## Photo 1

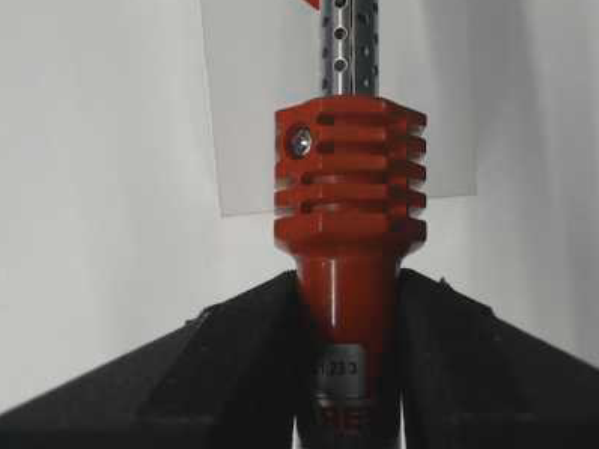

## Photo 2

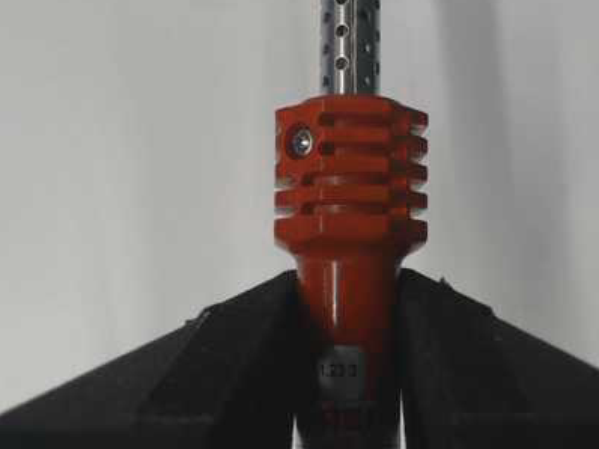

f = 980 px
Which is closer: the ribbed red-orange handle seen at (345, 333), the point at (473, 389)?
The point at (473, 389) is in front.

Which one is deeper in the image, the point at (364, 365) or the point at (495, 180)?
The point at (495, 180), by depth.

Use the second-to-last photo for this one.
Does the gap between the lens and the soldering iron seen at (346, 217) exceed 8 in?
Nope.

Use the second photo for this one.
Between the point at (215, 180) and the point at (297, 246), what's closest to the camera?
The point at (297, 246) is nearer the lens.

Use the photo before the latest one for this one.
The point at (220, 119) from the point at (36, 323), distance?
roughly 2.6 in

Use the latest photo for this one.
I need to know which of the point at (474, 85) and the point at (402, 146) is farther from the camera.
The point at (474, 85) is farther.

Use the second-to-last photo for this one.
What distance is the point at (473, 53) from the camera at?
That's 8.6 in.

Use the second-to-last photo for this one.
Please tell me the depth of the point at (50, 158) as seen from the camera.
I'd estimate 8.7 in.

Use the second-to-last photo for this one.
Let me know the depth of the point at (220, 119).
Around 7.9 in.

